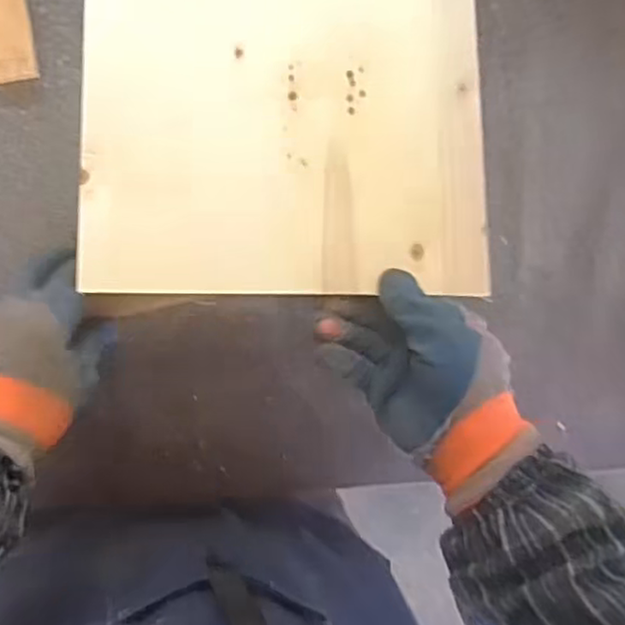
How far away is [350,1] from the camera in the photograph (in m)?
0.492

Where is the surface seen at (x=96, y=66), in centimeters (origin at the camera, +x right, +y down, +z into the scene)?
(-15.2, -17.4, 44.8)

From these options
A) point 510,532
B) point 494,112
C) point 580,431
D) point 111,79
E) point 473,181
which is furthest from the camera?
point 580,431

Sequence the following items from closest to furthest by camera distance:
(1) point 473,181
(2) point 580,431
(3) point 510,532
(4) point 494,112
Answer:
(3) point 510,532, (1) point 473,181, (4) point 494,112, (2) point 580,431

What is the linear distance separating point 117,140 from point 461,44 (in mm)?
265

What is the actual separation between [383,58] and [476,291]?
0.597 feet

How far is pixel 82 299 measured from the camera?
18.16 inches

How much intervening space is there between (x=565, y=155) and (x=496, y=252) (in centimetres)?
9.4

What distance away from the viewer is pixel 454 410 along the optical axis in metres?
0.434

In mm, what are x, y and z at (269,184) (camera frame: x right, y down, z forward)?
(-31, -91, 471)

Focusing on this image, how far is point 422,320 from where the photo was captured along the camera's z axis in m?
0.446

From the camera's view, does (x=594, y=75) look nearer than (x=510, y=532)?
No

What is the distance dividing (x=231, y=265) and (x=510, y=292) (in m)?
0.249

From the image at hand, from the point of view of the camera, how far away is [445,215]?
49.6 cm

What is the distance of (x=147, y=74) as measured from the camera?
0.457 metres

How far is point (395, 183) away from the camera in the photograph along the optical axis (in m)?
0.490

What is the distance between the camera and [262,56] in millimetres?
474

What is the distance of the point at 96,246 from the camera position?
44.7cm

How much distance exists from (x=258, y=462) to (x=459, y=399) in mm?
208

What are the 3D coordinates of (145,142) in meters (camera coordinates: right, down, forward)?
(-0.117, -0.120, 0.455)

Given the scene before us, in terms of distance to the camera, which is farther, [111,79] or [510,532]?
[111,79]

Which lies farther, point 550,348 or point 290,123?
point 550,348

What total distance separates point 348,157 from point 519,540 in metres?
0.262
